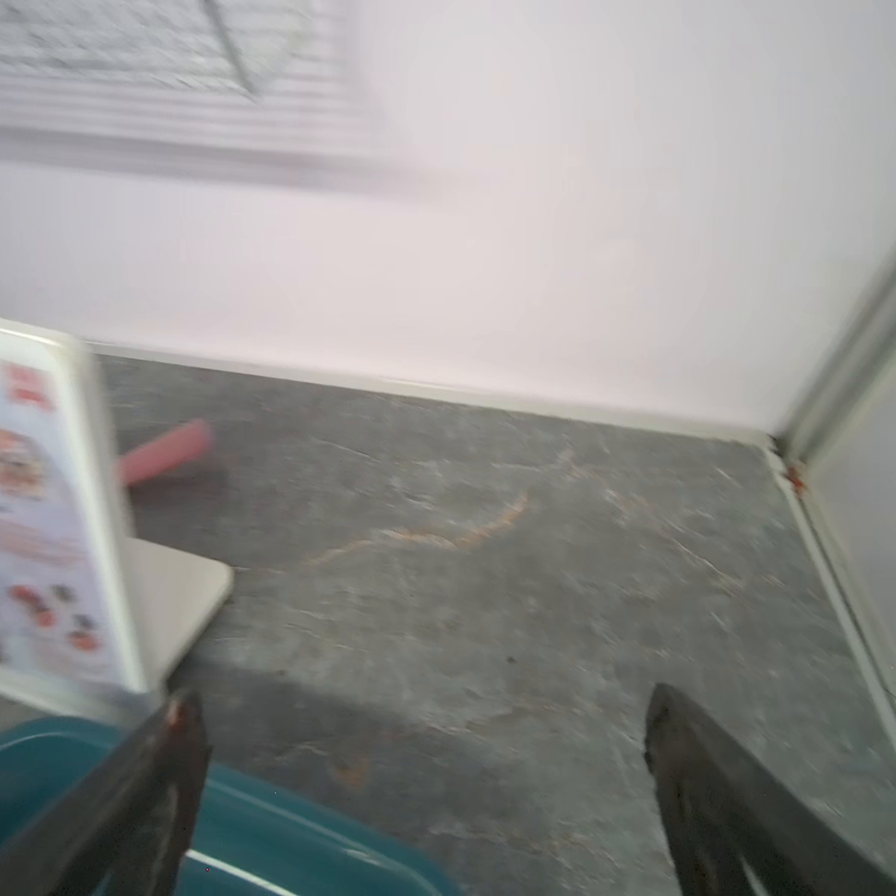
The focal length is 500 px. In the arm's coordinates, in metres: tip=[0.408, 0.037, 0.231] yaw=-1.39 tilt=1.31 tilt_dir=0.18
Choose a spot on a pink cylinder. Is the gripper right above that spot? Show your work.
Pink cylinder: pixel (166, 453)
Spot straight below the gripper: (418, 881)
Offset right in the image ≈ -0.204 m
Offset up in the image ≈ 0.250 m
Image right, in the arm's axes = (cos(yaw), sin(yaw)) = (cos(-1.39), sin(-1.39)) = (0.180, -0.984)
Image up, in the arm's axes = (-sin(yaw), cos(yaw)) = (0.984, 0.180)
Move = offset right × image right + offset up × image up = -0.204 × (0.180, -0.984) + 0.250 × (0.984, 0.180) = (0.209, 0.246) m
New position = tip + move = (0.408, 0.037) + (0.209, 0.246) = (0.617, 0.283) m
Length of the move = √(0.209² + 0.246²) = 0.323 m
Lined up (within 0.02 m)? 0.323 ≥ 0.02, so no
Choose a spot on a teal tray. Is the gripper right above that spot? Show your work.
Teal tray: pixel (13, 808)
Spot straight below the gripper: (418, 881)
Offset right in the image ≈ -0.182 m
Offset up in the image ≈ 0.024 m
Image right, in the arm's axes = (cos(yaw), sin(yaw)) = (cos(-1.39), sin(-1.39)) = (0.180, -0.984)
Image up, in the arm's axes = (-sin(yaw), cos(yaw)) = (0.984, 0.180)
Move = offset right × image right + offset up × image up = -0.182 × (0.180, -0.984) + 0.024 × (0.984, 0.180) = (-0.009, 0.183) m
New position = tip + move = (0.408, 0.037) + (-0.009, 0.183) = (0.399, 0.220) m
Length of the move = √((-0.009)² + 0.183²) = 0.183 m
Lined up (within 0.02 m)? 0.183 ≥ 0.02, so no
